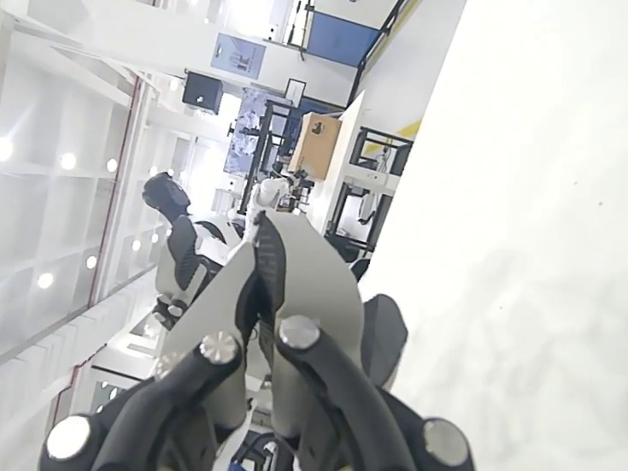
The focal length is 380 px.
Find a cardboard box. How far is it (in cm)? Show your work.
Position in the image: (319, 133)
Opposite edges: (306, 173), (325, 115)
Size in the image = sqrt((325 - 306)**2 + (173 - 115)**2) = 61 px
True size ~ 28.1 cm
Distance = focal length * true size / size in the image = 380 * 28.1 / 61 = 175.0 cm
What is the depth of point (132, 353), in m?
5.322
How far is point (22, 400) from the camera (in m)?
4.150
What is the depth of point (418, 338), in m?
0.383
